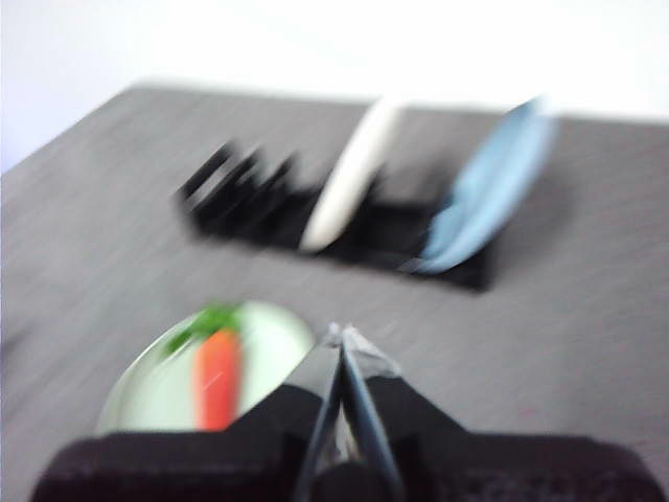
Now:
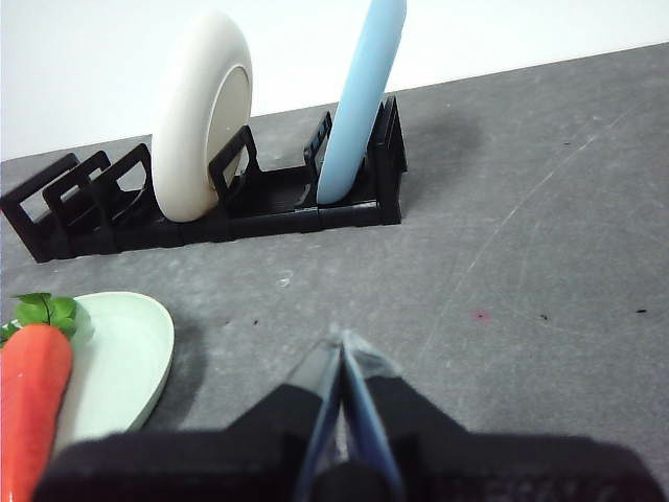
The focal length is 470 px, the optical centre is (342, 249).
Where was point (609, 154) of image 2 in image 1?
out of view
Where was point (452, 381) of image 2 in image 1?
hidden
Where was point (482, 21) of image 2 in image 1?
[610, 75]
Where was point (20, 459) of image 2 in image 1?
hidden
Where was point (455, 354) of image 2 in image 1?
hidden
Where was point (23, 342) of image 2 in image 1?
[214, 348]
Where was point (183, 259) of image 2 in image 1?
[310, 278]
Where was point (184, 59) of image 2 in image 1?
[351, 158]
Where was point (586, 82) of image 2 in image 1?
out of view
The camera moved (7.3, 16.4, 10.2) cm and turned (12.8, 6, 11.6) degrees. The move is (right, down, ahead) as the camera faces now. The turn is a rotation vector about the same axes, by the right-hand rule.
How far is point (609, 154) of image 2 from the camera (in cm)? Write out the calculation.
Same point in image 1: out of view, so can't triangulate
Estimated depth: about 42.9 cm
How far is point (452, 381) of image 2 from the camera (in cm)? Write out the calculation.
Same point in image 1: hidden, so can't triangulate
Estimated depth: about 26.6 cm
